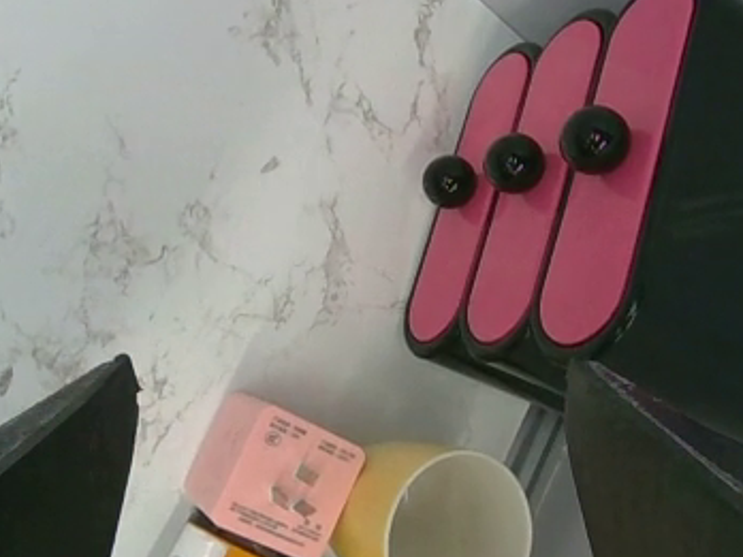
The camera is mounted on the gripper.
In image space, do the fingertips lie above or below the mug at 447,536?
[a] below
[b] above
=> b
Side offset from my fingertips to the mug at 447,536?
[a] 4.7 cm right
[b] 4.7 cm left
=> a
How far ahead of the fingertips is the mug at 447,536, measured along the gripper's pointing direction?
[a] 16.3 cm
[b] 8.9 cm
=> b
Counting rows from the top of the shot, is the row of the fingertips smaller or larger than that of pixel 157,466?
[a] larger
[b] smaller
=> b
